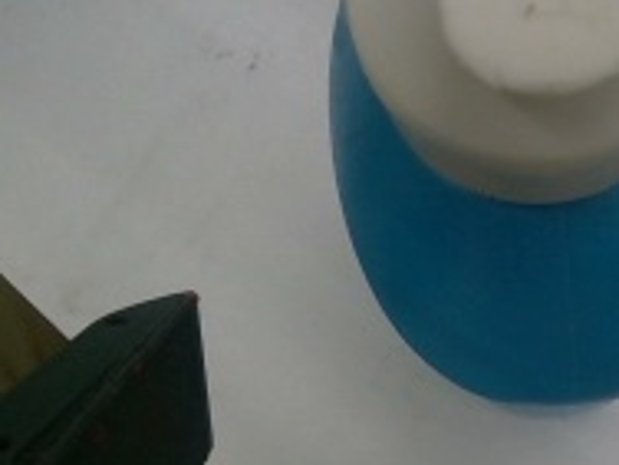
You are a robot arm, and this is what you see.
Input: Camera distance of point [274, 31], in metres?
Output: Around 0.285 metres.
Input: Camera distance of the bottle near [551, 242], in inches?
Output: Approximately 2.7 inches.
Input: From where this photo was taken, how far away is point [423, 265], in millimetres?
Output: The depth is 77 millimetres.
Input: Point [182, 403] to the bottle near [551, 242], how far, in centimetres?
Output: approx 5.1 centimetres
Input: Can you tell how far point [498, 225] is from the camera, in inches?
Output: I'd say 2.7 inches.
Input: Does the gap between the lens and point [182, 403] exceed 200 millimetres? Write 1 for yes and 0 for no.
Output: 0
